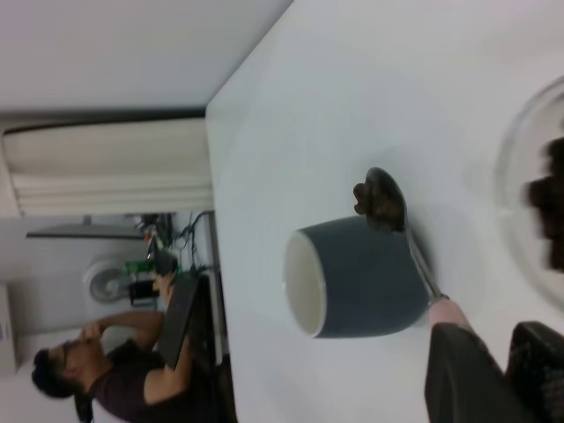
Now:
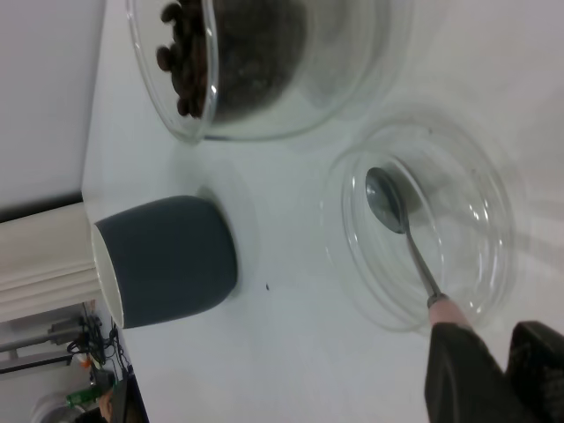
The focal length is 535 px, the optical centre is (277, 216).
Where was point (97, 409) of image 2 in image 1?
[150, 282]
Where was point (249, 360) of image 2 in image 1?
[405, 386]
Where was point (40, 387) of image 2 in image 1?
[99, 245]
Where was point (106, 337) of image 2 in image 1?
[179, 228]
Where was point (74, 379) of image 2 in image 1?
[133, 247]
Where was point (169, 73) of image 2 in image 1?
[535, 214]
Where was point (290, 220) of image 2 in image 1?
[538, 318]
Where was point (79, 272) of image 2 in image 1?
[189, 187]
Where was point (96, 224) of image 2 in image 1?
[304, 238]
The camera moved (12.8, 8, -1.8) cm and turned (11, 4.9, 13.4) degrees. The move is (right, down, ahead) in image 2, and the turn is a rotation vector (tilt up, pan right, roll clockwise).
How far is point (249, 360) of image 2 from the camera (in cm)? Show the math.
In image 1: (405, 386)
Lens distortion: small
Corrected for the turn = (405, 386) rotated by (-11, -4.9, -13.4) degrees = (416, 470)
Parallax in x = 416 - 249 = 167 px
Pixels from centre = 416 - 277 = 139 px
Depth = (focal length * move right - pixels from centre * move ahead) / parallax = (535 * 12.8 - 139 * (-1.8)) / 167 = (6848 - (-250.2)) / 167 = 7098.2 / 167 = 42.5 cm
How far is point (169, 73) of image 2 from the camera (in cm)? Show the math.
In image 1: (535, 214)
Lens distortion: small
Corrected for the turn = (535, 214) rotated by (-11, -4.9, -13.4) degrees = (487, 262)
Parallax in x = 487 - 169 = 318 px
Pixels from centre = 487 - 277 = 210 px
Depth = (focal length * move right - pixels from centre * move ahead) / parallax = (535 * 12.8 - 210 * (-1.8)) / 318 = (6848 - (-378)) / 318 = 7226 / 318 = 22.7 cm
